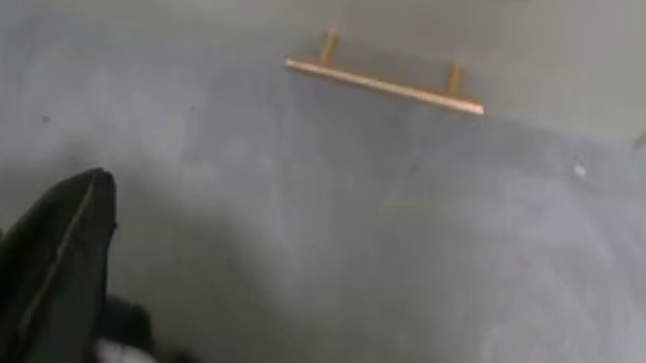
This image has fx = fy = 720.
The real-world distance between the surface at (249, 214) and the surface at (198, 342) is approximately 0.134 m.
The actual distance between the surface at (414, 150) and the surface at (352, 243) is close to 0.108 m.
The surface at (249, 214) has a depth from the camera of 0.709 m.
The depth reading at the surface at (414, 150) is 0.700 m.
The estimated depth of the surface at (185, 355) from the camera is 0.701 m.
